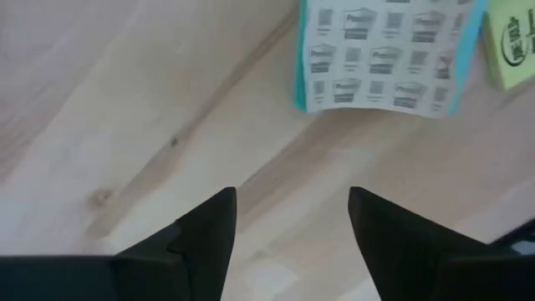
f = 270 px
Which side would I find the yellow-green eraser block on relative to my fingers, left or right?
Should be right.

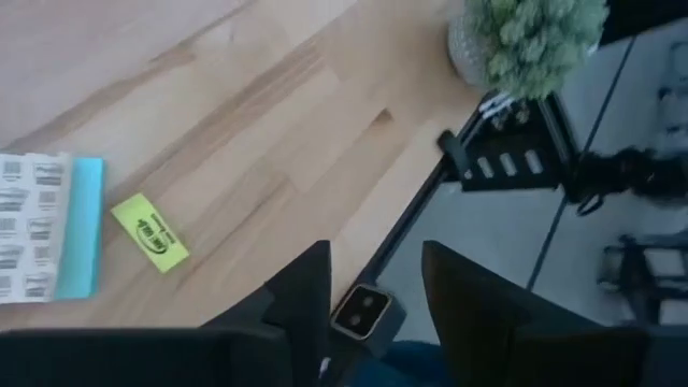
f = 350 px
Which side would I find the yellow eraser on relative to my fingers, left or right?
Should be left.

